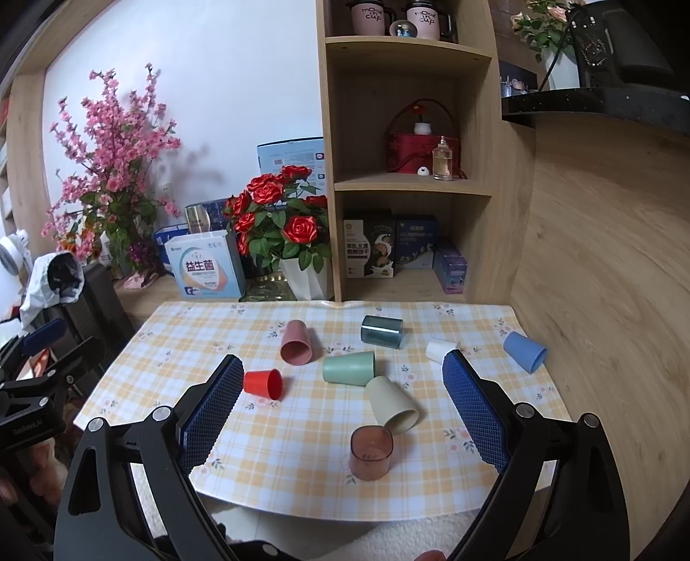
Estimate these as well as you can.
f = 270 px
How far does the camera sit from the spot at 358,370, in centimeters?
50.1
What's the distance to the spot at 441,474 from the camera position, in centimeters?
34.2
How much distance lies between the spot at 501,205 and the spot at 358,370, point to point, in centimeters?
54.9
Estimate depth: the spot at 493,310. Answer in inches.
27.9
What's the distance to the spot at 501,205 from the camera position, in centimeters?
58.6
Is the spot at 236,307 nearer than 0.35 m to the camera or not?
No.
